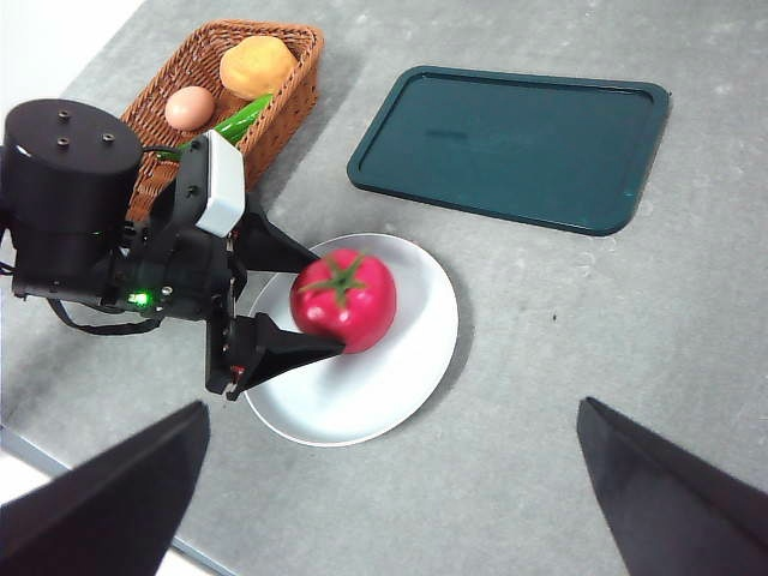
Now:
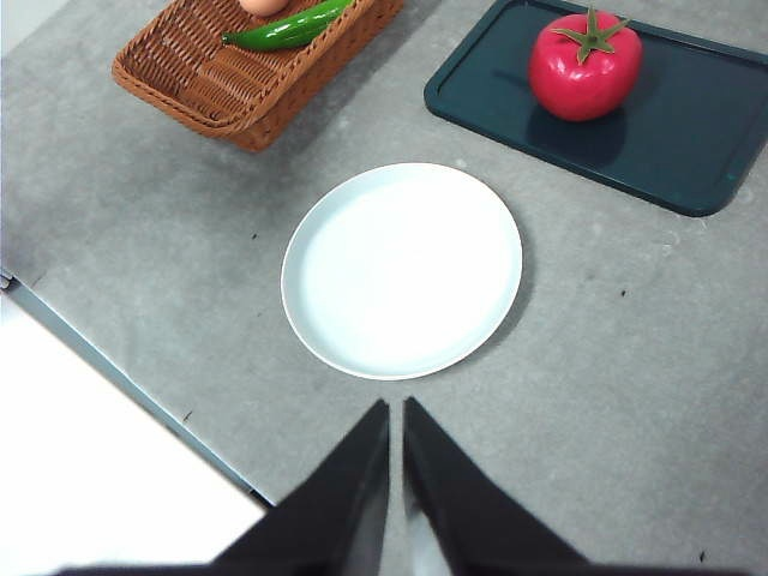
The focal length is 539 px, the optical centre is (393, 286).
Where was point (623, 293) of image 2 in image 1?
[554, 317]
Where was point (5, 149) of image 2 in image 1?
out of view
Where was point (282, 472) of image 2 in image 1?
[267, 557]
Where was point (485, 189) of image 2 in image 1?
[413, 247]
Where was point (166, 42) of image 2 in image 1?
hidden
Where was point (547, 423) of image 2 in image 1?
[508, 454]
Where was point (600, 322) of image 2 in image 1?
[539, 348]
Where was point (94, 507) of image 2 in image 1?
out of view
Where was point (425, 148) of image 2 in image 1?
[356, 220]
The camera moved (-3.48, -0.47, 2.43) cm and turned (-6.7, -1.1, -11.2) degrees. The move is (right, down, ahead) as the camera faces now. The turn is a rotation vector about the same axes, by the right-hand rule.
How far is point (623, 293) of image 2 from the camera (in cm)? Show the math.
In image 1: (554, 317)
Lens distortion: small
With the camera's turn undone = (554, 317) rotated by (6.7, 1.1, 11.2) degrees = (562, 286)
Shift in x = 562 − 623 = -61 px
Pixels from centre = 562 − 393 = 169 px
Depth = (focal length × move right − pixels from centre × move ahead) / shift = (539 × (-3.48) − 169 × 2.43) / (-61) = (-1875.72 − 410.67) / (-61) = -2286.39 / (-61) = 37.5 cm
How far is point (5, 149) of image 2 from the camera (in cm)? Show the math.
In image 1: out of view, so can't triangulate
Depth by eye ≈ 59.9 cm
